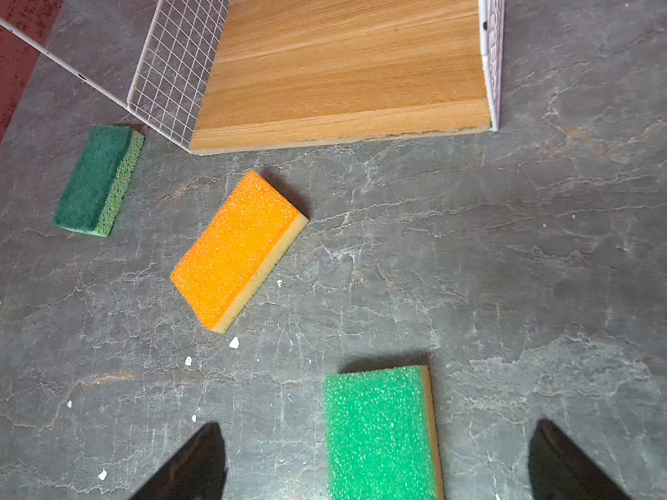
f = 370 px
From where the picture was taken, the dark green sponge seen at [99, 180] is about 43 cm away.
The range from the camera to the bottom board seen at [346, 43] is 33 cm.
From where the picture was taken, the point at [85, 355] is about 40 cm away.
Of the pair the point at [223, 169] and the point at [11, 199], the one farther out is the point at [11, 199].
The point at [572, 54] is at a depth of 25 cm.
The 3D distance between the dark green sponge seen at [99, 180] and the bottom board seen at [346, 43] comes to 30 cm.
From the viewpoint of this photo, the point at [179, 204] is 40 cm away.
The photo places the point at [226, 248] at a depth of 32 cm.
